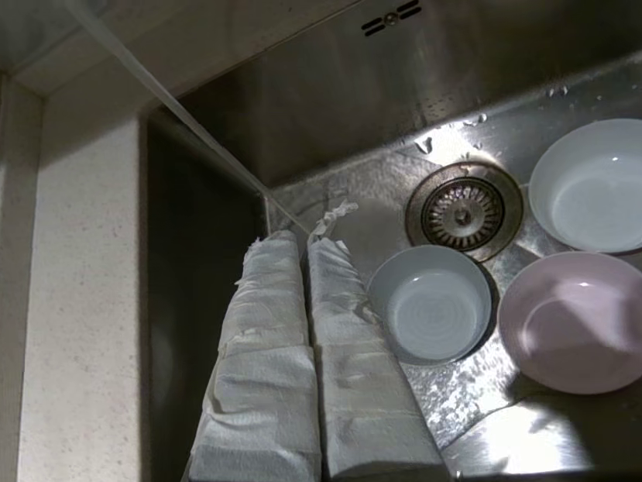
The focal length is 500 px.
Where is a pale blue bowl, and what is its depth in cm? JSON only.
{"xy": [431, 302], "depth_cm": 51.1}
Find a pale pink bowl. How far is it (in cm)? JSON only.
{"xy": [584, 321], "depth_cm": 42.8}
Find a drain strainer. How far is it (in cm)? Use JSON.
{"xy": [464, 211], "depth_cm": 51.9}
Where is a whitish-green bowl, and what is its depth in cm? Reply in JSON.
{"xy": [615, 186], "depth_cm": 44.6}
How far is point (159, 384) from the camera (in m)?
0.434
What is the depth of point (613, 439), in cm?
40.8
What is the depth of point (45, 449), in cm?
46.1
